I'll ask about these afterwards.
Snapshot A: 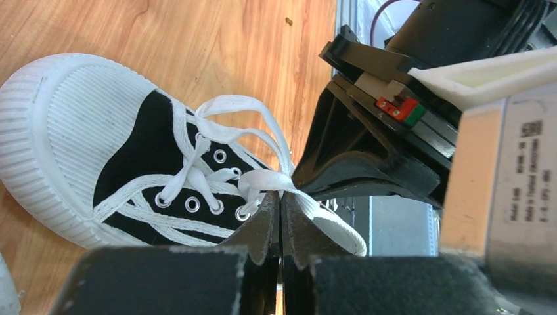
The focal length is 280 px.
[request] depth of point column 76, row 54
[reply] 13.6 cm.
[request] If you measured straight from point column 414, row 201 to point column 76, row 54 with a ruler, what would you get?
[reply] 64.8 cm.
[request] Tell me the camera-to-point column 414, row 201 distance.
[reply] 63.2 cm.
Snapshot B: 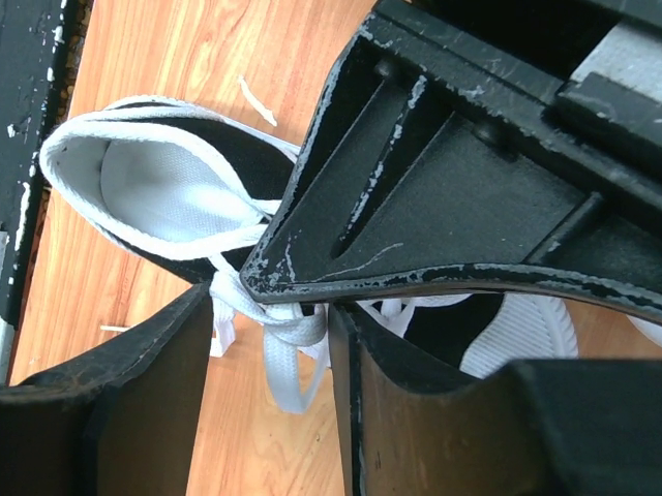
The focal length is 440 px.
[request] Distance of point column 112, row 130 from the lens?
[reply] 15.6 cm.
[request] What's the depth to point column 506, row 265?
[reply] 8.4 cm.
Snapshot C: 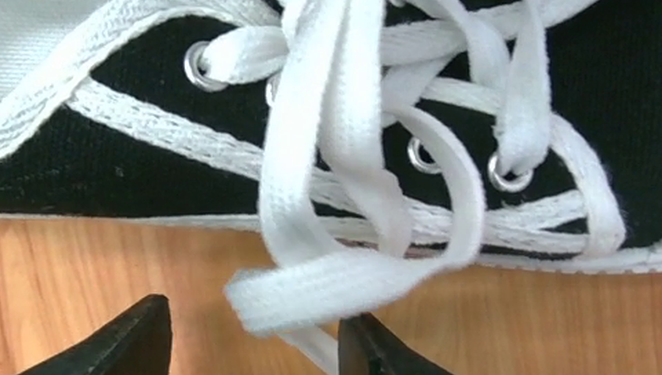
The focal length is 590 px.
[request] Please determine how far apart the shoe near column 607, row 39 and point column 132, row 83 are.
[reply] 9.1 cm.
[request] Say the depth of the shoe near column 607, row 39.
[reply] 12.3 cm.
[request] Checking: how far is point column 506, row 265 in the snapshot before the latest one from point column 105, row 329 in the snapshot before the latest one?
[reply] 24.2 cm.
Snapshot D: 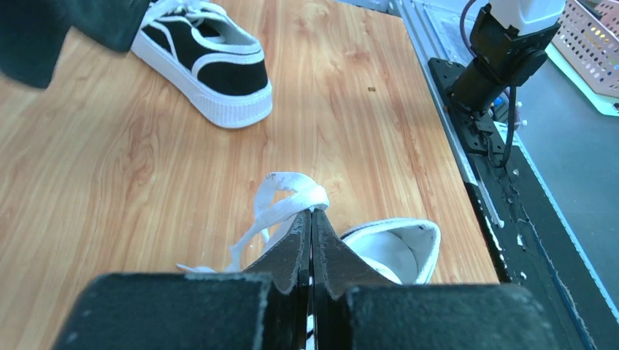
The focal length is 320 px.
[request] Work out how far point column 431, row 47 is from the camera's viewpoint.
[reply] 57.6 cm.
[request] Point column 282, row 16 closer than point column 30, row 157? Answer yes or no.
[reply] No.
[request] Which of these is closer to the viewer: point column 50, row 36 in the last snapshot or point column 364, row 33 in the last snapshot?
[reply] Point column 50, row 36 in the last snapshot.
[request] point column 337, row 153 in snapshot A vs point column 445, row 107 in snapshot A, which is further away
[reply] Point column 337, row 153 in snapshot A.
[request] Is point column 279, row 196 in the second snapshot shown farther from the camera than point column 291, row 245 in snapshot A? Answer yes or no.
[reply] Yes.
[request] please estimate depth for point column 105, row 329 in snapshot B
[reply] 25.3 cm.
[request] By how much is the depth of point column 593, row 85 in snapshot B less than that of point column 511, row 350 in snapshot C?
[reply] 9.8 cm.
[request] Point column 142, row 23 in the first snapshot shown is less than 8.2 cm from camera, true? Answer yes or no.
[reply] No.
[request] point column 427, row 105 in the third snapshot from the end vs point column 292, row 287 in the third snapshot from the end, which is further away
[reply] Point column 292, row 287 in the third snapshot from the end.
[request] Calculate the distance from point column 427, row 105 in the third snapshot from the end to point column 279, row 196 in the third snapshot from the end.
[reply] 8.3 cm.
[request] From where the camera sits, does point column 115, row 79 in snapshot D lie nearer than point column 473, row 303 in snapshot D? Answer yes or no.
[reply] No.
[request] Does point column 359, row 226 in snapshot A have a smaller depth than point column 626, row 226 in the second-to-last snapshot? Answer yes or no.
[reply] No.
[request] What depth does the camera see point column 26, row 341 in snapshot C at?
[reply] 16.7 cm.
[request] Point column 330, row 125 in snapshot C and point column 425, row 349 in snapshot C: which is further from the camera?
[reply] Point column 425, row 349 in snapshot C.
